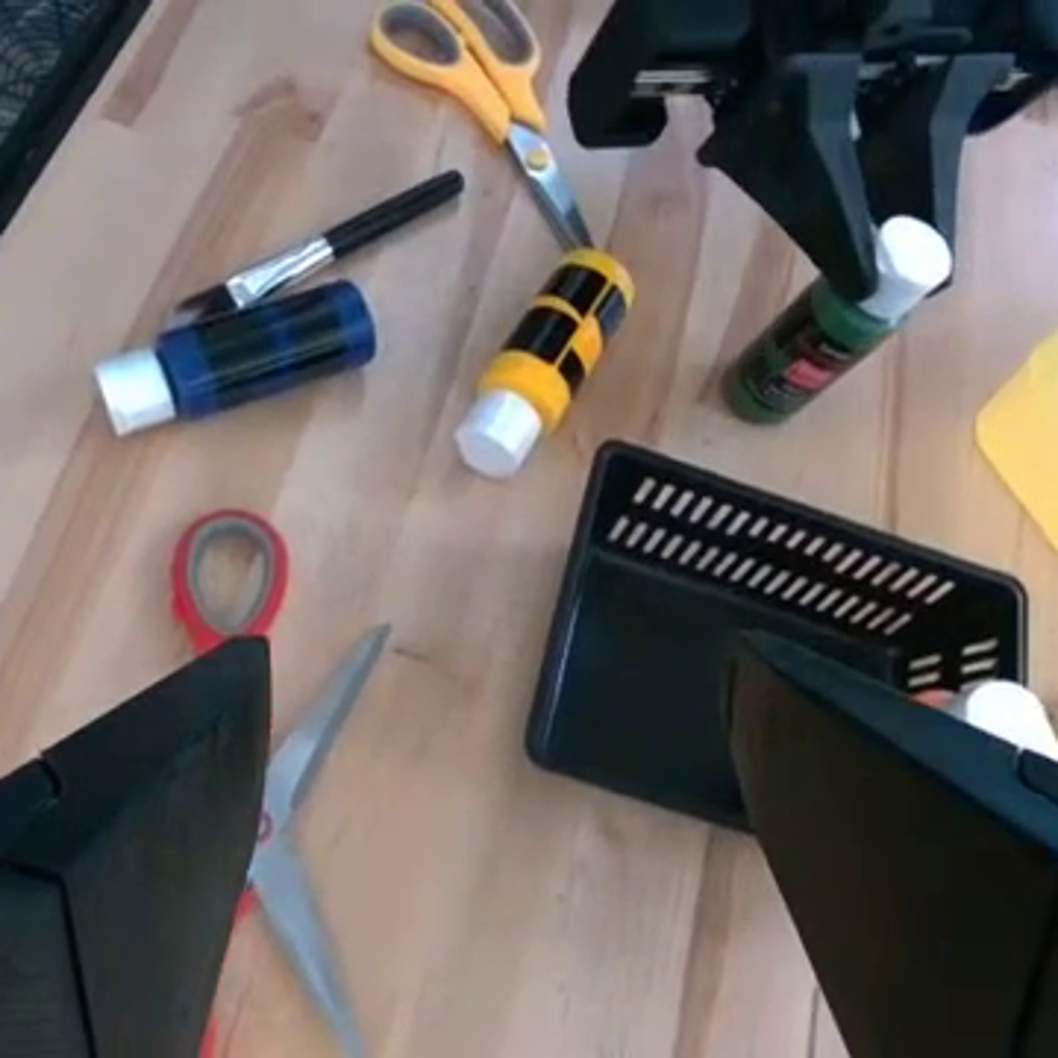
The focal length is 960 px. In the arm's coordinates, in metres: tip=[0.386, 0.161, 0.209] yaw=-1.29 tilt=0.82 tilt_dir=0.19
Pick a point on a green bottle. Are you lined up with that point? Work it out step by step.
Green bottle: at (824, 330)
Where the gripper would land, going straight down: (392, 883)
Error right in the image ≈ 0.143 m
Error up in the image ≈ 0.178 m
Image right, in the arm's axes = (cos(yaw), sin(yaw)) = (cos(-1.29), sin(-1.29)) = (0.277, -0.961)
Image up, in the arm's axes = (-sin(yaw), cos(yaw)) = (0.961, 0.277)
Move = error right * image right + error up * image up = 0.143 * (0.277, -0.961) + 0.178 * (0.961, 0.277) = (0.211, -0.088) m
Goal = tip + move = (0.386, 0.161) + (0.211, -0.088) = (0.597, 0.073) m
Length of the move = sqrt(0.211^2 + (-0.088)^2) = 0.229 m
Lined up (within 0.02 m)? 0.229 >= 0.02, so no
